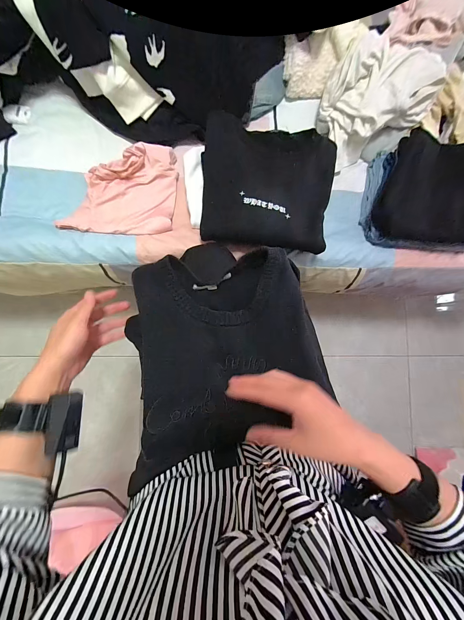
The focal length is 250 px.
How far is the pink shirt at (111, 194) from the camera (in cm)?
55.8
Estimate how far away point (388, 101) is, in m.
0.561
